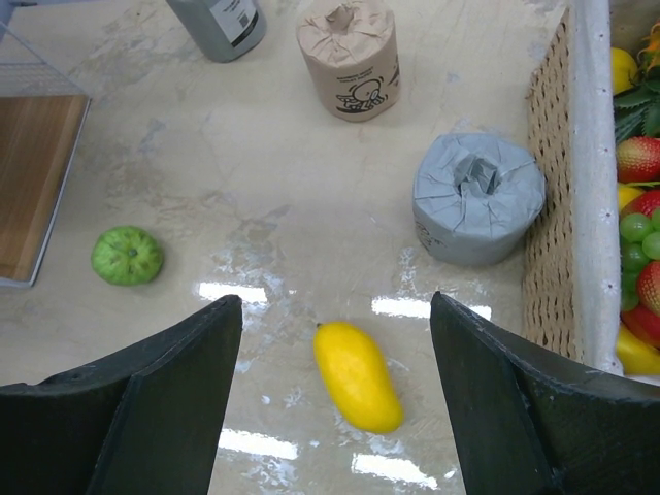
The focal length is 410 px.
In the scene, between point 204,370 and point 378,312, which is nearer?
point 204,370

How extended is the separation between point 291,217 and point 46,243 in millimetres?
355

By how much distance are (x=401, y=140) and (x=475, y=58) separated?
148 mm

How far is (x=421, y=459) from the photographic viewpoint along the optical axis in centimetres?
40.1

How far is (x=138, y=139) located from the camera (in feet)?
1.91

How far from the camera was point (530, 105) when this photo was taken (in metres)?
0.47

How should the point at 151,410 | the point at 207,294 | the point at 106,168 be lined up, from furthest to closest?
the point at 106,168
the point at 207,294
the point at 151,410

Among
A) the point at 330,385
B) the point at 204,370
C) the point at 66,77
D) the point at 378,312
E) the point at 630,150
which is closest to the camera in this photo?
the point at 204,370

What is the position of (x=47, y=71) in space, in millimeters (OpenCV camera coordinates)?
(-470, -295, 649)

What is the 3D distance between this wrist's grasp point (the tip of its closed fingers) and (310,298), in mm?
322

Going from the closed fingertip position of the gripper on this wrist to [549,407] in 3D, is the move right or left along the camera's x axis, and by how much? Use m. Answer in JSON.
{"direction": "right", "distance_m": 0.035}

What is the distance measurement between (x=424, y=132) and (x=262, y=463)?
423mm

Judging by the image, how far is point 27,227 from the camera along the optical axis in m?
0.56

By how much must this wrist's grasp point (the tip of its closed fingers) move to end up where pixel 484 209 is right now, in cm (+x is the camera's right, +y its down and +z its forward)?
(12.3, -5.5, 18.9)

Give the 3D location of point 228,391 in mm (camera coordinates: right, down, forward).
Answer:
(-36, 44, 131)

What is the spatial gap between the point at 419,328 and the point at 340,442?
0.474 feet

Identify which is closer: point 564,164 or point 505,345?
point 505,345

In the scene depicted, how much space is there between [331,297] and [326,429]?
0.14 m

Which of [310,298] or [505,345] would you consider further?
[310,298]

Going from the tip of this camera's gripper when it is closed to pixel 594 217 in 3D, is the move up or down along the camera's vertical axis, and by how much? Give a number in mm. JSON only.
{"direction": "up", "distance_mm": 42}

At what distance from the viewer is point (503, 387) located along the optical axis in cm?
8.2

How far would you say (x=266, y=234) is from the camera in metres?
0.50

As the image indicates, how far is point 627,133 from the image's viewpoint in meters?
0.35

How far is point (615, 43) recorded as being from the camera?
395 mm

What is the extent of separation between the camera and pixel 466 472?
10.7 cm

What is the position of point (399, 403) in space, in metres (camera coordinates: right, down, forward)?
(0.060, 0.146, 0.393)

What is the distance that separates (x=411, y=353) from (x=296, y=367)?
0.13 m
